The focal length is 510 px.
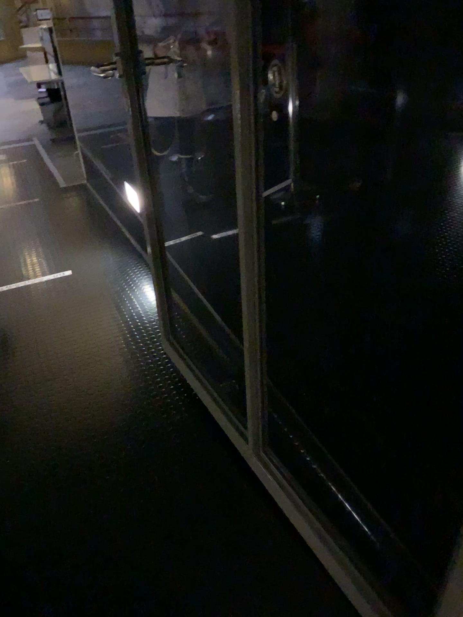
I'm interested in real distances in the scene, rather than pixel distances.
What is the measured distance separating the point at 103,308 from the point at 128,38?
1.40 metres

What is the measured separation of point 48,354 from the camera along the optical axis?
2.23m

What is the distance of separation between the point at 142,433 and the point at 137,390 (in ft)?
0.79

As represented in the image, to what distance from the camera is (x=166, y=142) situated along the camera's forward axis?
1.38m

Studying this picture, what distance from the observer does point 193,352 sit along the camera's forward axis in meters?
1.85

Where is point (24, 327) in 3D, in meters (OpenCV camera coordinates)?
(-0.99, 0.12, 2.45)

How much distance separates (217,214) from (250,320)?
0.27 m

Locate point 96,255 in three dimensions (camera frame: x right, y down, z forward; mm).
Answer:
(-823, -285, 3148)

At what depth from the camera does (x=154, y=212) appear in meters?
1.63

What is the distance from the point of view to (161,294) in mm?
1942

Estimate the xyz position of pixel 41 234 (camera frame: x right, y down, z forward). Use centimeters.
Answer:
(-131, -47, 354)

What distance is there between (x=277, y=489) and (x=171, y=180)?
36.1 inches

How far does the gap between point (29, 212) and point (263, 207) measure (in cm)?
336

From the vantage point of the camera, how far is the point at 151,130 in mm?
1408

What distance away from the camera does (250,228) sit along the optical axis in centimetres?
109

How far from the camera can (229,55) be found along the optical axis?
0.96 meters

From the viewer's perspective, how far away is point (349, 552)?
1212mm
